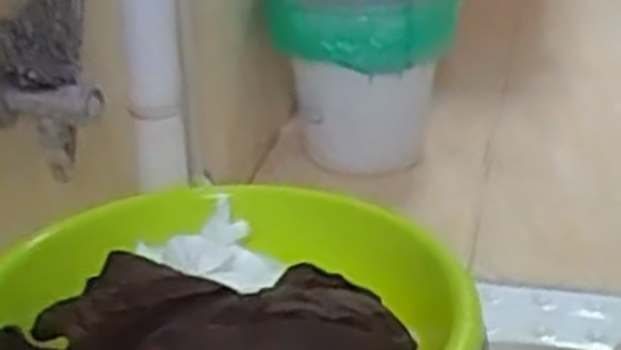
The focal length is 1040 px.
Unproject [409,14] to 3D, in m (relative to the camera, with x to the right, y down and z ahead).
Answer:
(0.125, -0.203, 1.313)

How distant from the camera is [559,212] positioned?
57.43 inches

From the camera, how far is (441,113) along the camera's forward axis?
164.0 centimetres

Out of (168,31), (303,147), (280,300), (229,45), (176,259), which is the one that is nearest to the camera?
(280,300)

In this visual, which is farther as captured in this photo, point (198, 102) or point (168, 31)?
point (198, 102)

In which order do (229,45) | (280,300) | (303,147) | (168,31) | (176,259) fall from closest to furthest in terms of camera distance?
1. (280,300)
2. (176,259)
3. (168,31)
4. (229,45)
5. (303,147)

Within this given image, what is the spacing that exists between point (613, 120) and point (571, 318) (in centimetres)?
61.9

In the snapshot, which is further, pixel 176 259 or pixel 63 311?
pixel 176 259

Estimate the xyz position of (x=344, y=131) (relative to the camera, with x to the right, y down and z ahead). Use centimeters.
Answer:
(4.8, -6.1, 145.6)

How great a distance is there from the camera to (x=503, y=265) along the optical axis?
1342 millimetres

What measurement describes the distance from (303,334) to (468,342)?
0.325 feet

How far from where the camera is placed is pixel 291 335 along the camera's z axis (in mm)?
612

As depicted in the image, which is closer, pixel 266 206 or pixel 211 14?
pixel 266 206

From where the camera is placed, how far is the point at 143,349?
616 mm

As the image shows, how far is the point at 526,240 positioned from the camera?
1.388m

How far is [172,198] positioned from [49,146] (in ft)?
0.361

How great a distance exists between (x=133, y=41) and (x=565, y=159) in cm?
71.7

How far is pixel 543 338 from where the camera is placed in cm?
112.0

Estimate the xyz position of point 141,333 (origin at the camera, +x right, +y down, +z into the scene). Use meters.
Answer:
(-0.101, 0.094, 0.619)

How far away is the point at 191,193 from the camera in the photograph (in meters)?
0.763

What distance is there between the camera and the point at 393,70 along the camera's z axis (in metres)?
1.348

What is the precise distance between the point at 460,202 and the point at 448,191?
0.024 metres
